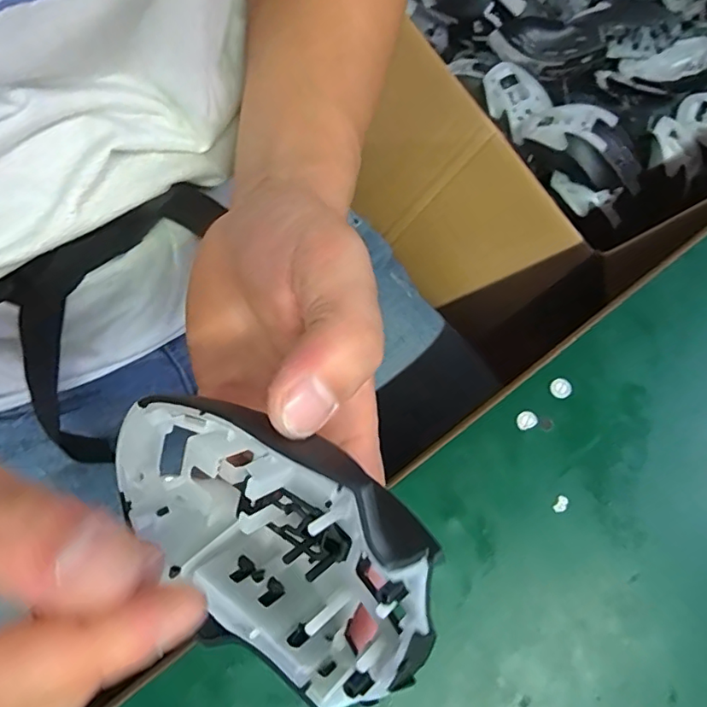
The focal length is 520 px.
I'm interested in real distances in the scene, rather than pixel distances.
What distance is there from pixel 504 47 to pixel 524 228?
22.0 centimetres

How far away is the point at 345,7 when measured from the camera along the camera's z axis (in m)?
0.270

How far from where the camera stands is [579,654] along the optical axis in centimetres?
24.2

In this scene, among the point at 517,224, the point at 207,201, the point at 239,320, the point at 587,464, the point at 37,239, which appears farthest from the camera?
the point at 517,224

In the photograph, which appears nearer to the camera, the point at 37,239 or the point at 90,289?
the point at 37,239

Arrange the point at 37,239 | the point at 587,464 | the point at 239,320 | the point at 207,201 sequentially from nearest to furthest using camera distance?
the point at 239,320
the point at 37,239
the point at 587,464
the point at 207,201

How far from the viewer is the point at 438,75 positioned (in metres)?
0.481

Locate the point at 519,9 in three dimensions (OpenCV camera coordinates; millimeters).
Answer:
(173, -357, 545)

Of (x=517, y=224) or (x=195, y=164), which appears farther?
(x=517, y=224)

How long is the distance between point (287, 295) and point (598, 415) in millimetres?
187

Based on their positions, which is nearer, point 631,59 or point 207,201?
point 207,201

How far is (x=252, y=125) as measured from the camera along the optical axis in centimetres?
26.6

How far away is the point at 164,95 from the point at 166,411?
0.590ft

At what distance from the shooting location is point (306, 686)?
14.6 cm

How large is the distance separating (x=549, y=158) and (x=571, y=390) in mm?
316

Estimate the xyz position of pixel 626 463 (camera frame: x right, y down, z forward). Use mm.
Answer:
(139, 56, 267)

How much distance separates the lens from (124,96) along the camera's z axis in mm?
252

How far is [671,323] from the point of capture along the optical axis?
28.5 cm

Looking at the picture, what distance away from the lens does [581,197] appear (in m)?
0.510

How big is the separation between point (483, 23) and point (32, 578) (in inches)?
24.58

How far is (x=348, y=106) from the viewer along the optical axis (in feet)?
0.831

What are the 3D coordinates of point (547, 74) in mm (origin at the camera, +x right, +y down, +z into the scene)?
(205, -294, 553)

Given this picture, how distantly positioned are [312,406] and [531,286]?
0.386 meters
